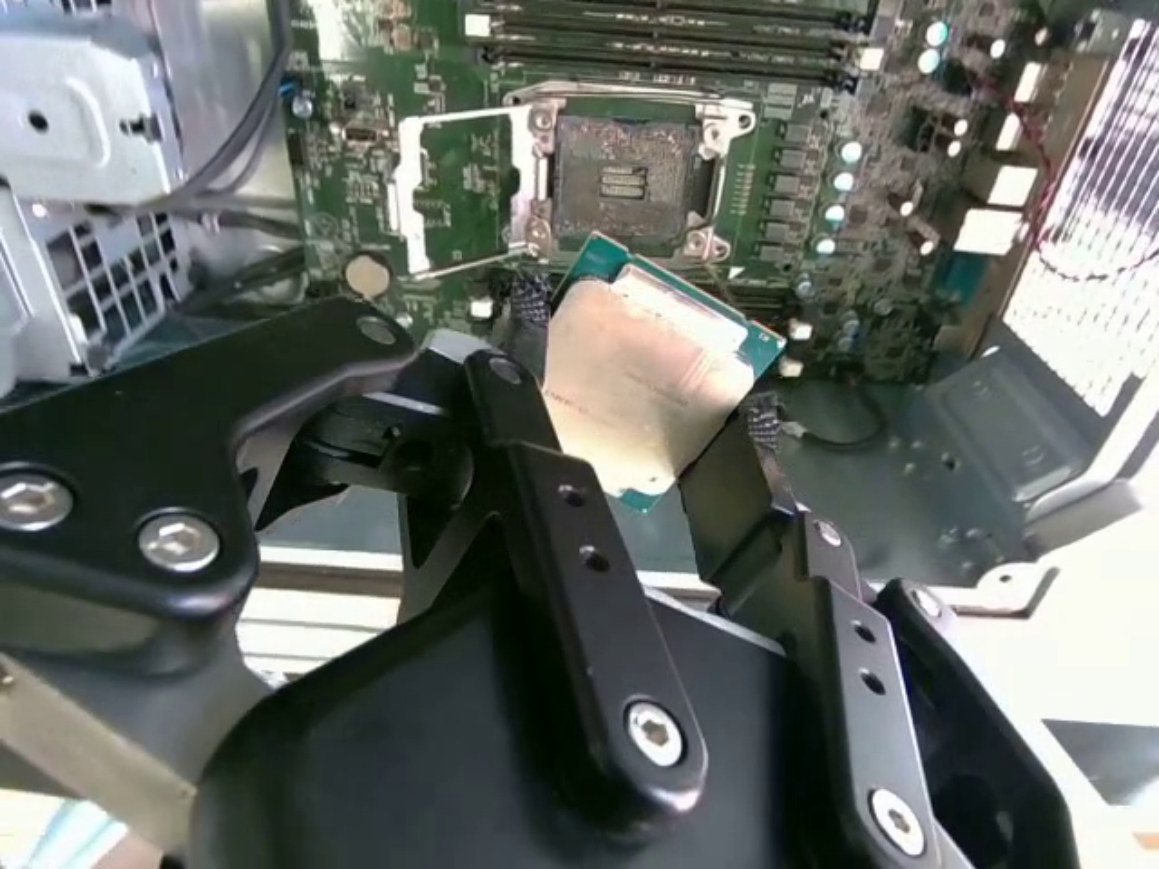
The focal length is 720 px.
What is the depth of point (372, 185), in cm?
31.1
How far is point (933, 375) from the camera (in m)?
0.35
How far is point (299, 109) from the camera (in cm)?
29.3
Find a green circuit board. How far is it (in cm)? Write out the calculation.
Position in the image: (770, 212)
Endpoints: (297, 190), (955, 190)
Span in pixels = 955 - 297 = 658 px
Real span: about 28.4 cm
Distance = focal length * real span / span in pixels = 720 * 28.4 / 658 = 31.1 cm
